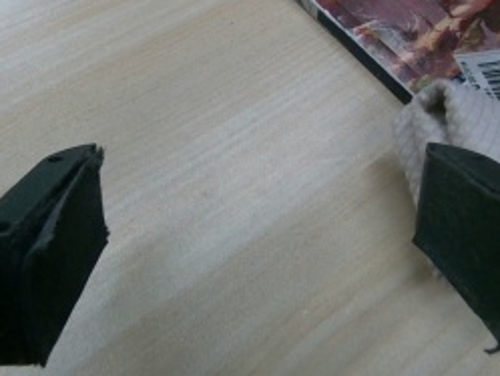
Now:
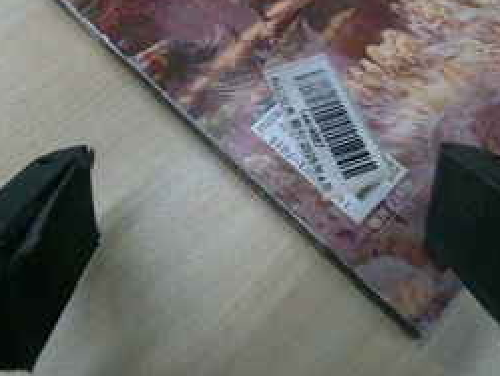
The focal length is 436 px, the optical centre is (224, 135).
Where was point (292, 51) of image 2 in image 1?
[474, 43]
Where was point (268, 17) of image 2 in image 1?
[453, 15]
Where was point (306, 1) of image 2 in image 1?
[482, 6]
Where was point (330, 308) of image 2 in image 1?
out of view
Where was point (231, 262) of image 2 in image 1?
hidden
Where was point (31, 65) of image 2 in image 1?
[259, 25]
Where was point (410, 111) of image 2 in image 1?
out of view
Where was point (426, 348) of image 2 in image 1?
out of view
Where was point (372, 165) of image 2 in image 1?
out of view
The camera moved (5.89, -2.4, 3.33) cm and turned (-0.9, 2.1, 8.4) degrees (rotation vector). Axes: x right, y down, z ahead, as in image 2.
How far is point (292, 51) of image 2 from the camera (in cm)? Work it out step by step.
In image 1: (474, 43)
Lens distortion: small
With the camera's turn undone = (474, 43) rotated by (0.9, -2.1, -8.4) degrees = (438, 4)
Disparity in x = 438 - 292 = 146 px
Pixels from centre = 438 - 224 = 214 px
Depth = (focal length × move right - pixels from centre × move ahead) / disparity = (436 × 5.89 - 214 × 3.33) / 146 = (2568.04 - 712.62) / 146 = 1855.42 / 146 = 12.7 cm
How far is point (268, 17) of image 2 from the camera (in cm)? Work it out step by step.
In image 1: (453, 15)
Lens distortion: small
With the camera's turn undone = (453, 15) rotated by (0.9, -2.1, -8.4) degrees = (414, -21)
Disparity in x = 414 - 268 = 146 px
Pixels from centre = 414 - 224 = 190 px
Depth = (focal length × move right - pixels from centre × move ahead) / disparity = (436 × 5.89 - 190 × 3.33) / 146 = (2568.04 - 632.7) / 146 = 1935.34 / 146 = 13.3 cm
